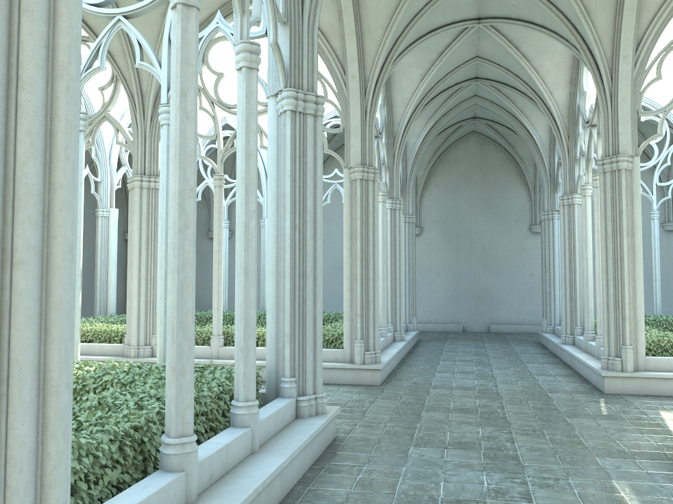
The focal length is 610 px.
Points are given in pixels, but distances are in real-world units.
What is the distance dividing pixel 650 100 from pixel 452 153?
738 cm

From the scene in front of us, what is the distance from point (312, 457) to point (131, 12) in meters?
5.82

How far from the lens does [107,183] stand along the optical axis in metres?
17.8

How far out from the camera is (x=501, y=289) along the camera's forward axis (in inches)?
916

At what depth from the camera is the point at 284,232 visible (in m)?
6.86

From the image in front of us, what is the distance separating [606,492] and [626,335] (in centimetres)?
554

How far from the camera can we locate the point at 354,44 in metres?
11.2

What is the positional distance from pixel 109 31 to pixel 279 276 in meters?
3.89

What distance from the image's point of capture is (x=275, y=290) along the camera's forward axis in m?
7.04

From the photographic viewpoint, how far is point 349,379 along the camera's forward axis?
1120 cm

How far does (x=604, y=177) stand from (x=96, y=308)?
13.8 meters

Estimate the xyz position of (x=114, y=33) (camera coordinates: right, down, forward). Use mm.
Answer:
(-2831, -2787, 7734)

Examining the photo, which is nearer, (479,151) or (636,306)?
(636,306)

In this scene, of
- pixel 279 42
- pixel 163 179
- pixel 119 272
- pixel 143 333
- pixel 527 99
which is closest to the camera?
pixel 279 42

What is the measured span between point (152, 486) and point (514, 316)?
68.6ft

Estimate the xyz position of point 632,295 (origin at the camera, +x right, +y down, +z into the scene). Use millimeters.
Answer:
(5062, 745, 10430)

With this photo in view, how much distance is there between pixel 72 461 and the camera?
3.55 metres

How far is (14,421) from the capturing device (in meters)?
2.42

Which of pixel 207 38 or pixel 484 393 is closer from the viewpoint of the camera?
pixel 207 38

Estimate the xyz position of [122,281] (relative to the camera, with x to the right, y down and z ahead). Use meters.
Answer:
(-9.28, 1.26, 26.29)

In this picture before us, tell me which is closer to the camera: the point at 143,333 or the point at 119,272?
the point at 143,333

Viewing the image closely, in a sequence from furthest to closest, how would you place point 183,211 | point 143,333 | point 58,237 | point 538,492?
point 143,333
point 538,492
point 183,211
point 58,237

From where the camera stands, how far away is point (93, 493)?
3.69 m
